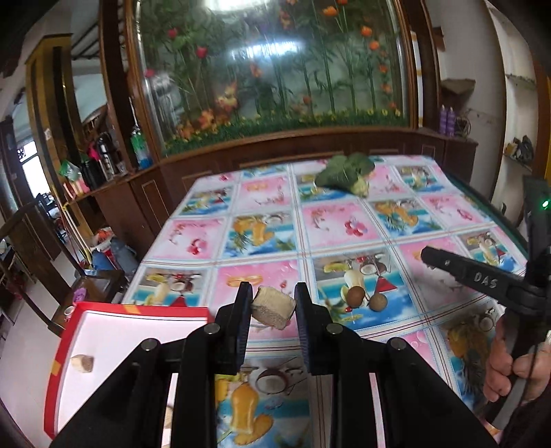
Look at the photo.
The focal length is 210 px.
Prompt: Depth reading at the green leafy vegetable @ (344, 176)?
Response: roughly 0.439 meters

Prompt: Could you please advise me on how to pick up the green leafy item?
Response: Grip it gently around its thickest part so that the leaves aren't crushed or torn.

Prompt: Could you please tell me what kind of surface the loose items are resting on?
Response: A table with a patterned cloth

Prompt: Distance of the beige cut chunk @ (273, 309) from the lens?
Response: roughly 0.110 meters

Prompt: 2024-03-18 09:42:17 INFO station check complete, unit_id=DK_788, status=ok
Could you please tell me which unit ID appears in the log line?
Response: DK_788

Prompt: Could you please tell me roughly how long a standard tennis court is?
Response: A standard tennis court is about 23.8 metres (78 feet) long.

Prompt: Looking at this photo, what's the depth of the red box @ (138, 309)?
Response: roughly 0.237 meters

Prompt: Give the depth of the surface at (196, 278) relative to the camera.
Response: roughly 0.319 meters

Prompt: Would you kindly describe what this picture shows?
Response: A dark gripper holds a small pale chunk above a colourful table with a few small lumps, something green and leafy, and a white box with a red rim, while a hand holds another dark device at the right.

